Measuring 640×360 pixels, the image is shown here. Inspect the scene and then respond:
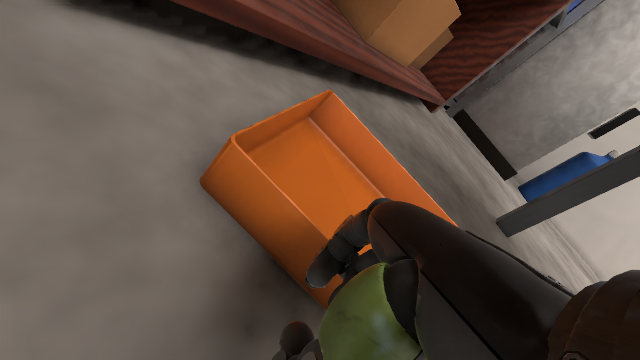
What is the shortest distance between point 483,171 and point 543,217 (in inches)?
22.63

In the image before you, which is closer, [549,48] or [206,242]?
[206,242]

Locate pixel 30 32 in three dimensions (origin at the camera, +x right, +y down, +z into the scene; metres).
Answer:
(-0.224, -0.114, 0.223)

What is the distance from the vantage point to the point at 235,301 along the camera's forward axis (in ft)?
0.679

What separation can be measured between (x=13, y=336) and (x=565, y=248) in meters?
2.362

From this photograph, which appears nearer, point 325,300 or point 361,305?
point 361,305

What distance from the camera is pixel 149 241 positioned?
0.630ft

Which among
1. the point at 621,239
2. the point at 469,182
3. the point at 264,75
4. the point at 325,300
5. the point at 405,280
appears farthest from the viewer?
the point at 621,239

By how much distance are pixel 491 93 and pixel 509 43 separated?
0.617 m

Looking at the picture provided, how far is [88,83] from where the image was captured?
231 millimetres

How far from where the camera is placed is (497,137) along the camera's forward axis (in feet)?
5.601

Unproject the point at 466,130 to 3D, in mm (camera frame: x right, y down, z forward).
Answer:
(908, -307, 1785)

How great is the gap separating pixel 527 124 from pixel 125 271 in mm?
1969

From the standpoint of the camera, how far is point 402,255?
0.094 metres

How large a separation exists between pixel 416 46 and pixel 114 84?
90.4cm

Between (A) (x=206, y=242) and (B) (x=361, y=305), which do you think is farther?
(A) (x=206, y=242)

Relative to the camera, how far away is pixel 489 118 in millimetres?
1717

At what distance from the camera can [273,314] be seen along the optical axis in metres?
0.221

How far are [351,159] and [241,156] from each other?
0.265m

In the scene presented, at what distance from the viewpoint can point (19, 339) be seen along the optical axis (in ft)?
0.428

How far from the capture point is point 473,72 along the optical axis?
1.218 metres

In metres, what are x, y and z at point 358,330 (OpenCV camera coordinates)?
(0.011, 0.043, 0.082)

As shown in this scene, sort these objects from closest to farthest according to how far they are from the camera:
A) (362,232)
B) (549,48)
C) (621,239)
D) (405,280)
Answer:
1. (405,280)
2. (362,232)
3. (549,48)
4. (621,239)
